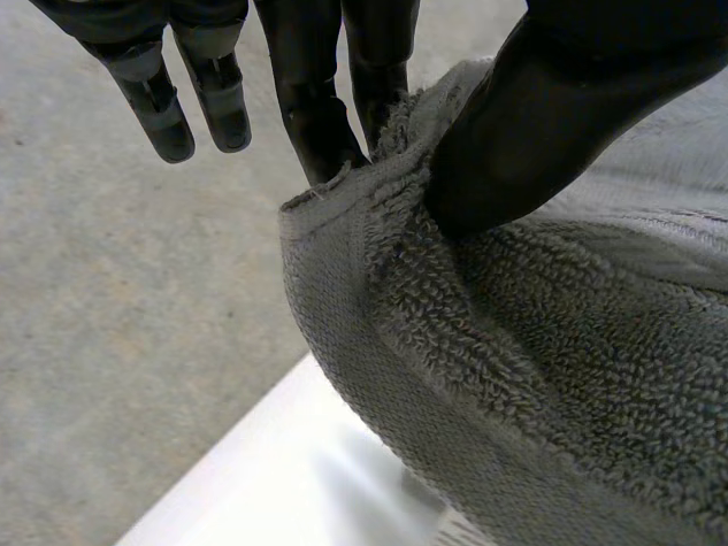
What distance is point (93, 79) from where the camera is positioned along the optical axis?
49.0 cm

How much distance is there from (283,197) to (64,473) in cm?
38.2

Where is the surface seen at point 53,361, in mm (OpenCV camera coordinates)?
(-321, 92, 464)

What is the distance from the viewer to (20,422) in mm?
451

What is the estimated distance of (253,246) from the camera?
1.795ft

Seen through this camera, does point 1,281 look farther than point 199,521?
Yes

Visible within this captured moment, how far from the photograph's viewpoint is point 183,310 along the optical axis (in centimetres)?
51.4

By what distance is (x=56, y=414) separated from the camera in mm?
463

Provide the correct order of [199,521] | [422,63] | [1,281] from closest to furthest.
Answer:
[199,521], [1,281], [422,63]

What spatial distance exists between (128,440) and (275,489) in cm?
25.3

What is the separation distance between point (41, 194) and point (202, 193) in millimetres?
159

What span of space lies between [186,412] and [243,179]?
27.9cm

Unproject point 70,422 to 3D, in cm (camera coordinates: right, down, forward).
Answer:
(-30.6, 15.6, 46.7)

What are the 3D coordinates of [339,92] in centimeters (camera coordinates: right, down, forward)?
(-3.2, -24.1, 60.3)

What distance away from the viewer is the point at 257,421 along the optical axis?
0.484m

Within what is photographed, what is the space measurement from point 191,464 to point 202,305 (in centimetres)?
18.2

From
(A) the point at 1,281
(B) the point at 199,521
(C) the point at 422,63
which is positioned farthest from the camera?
(C) the point at 422,63

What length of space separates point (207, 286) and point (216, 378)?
0.353 feet

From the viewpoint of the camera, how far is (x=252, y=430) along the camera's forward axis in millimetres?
467

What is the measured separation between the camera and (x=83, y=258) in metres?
0.478

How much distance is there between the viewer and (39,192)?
466 millimetres

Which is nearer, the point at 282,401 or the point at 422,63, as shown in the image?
the point at 282,401

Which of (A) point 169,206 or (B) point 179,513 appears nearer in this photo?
(B) point 179,513
